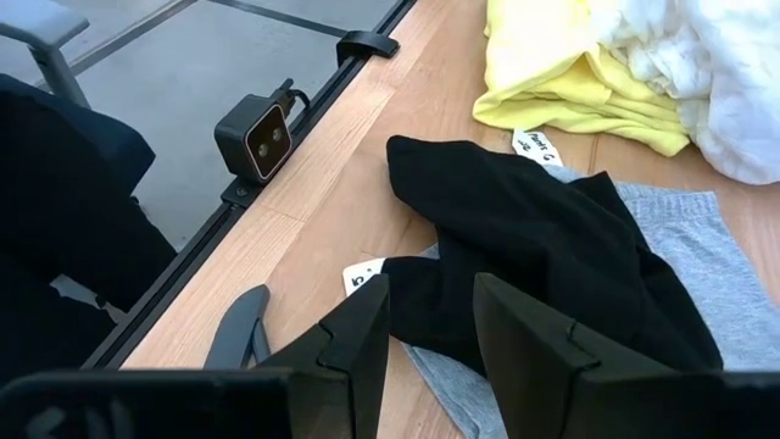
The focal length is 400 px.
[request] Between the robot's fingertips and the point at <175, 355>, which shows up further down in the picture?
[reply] The point at <175, 355> is further down in the picture.
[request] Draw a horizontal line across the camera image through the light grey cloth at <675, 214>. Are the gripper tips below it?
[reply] Yes.
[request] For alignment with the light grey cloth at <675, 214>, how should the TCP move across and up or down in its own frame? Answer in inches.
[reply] Aligning the claw with the light grey cloth at <675, 214> in the gripper's own frame takes 8.0 inches to the right and 1.6 inches down.
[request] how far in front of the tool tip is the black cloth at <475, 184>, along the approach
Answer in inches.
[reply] Approximately 6.4 inches.
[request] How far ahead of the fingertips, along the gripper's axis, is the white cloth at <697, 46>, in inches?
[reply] Estimated 8.8 inches.
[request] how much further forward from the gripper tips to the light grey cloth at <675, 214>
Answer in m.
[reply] The light grey cloth at <675, 214> is 0.182 metres ahead.
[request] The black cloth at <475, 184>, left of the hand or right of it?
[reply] Confirmed: right.
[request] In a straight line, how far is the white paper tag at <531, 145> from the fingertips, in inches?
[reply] I estimate 10.3 inches.
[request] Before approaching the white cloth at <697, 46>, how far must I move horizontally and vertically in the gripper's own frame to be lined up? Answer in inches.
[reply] The sideways and vertical offset from the gripper's axis to the white cloth at <697, 46> is 8.6 inches to the right and 3.0 inches up.
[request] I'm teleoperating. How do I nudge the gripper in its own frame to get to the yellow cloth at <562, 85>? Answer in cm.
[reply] The fingertips will meet the yellow cloth at <562, 85> after a gripper-frame move of 13.2 centimetres to the right, 4.7 centimetres up and 25.2 centimetres forward.
